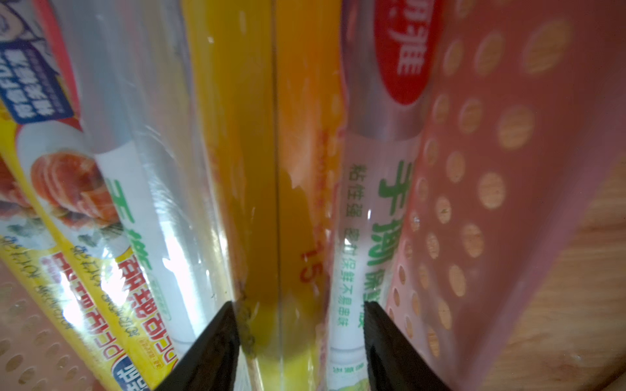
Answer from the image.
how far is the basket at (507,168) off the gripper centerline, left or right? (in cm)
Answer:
It's 4.6 cm right.
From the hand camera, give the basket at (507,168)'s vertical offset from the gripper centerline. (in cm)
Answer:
Move 7.0 cm up.
